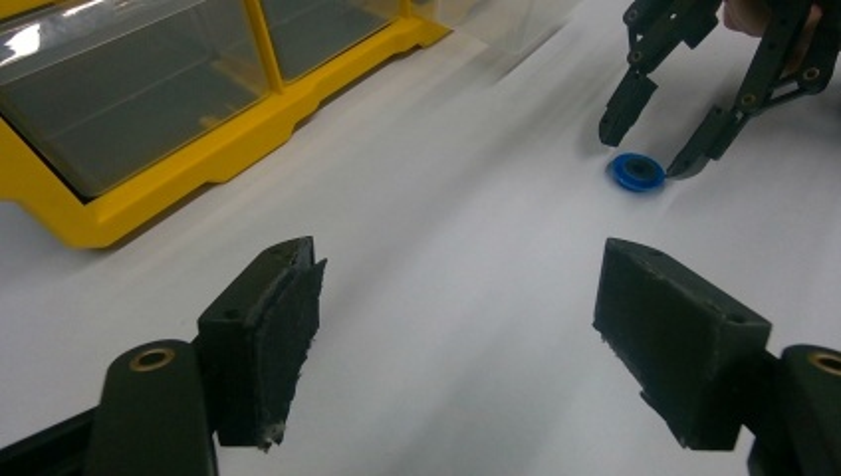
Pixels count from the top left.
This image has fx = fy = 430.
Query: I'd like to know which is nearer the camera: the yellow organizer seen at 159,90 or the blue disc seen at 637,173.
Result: yellow organizer
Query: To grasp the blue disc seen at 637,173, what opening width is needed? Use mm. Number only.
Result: 30
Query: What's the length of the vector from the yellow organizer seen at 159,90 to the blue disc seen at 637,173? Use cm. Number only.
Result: 26.0
